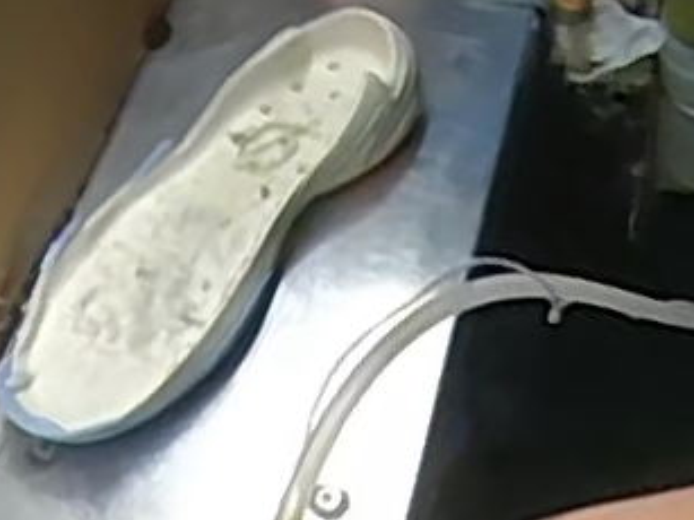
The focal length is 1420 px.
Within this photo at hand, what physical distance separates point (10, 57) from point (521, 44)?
28.9 cm

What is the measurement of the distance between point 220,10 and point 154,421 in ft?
0.990

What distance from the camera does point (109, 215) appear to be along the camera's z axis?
725 mm

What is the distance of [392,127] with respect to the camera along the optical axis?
0.755 meters

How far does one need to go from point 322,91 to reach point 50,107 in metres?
0.144

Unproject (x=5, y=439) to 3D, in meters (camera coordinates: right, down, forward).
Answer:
(-0.158, 0.083, 0.674)

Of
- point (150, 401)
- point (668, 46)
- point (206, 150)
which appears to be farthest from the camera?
point (668, 46)

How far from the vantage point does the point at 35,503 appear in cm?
65.6

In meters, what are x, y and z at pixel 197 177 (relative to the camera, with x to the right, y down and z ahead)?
(-0.077, -0.043, 0.742)

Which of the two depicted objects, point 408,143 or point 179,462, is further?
point 408,143

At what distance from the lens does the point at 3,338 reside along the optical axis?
0.700m

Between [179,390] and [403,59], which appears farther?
[403,59]

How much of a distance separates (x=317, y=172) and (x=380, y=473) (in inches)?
6.99

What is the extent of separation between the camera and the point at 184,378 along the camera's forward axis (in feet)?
2.193

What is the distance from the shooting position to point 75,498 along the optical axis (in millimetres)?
658

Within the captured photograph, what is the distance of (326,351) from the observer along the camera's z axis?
697mm

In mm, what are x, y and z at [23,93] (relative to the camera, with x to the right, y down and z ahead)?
(-160, -83, 712)

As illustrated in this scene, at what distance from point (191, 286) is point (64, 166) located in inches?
4.24

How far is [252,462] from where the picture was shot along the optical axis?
2.159 feet

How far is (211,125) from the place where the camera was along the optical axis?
75.5 cm

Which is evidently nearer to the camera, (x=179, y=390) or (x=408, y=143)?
(x=179, y=390)

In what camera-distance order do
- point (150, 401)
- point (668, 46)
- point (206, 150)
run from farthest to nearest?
point (668, 46) → point (206, 150) → point (150, 401)
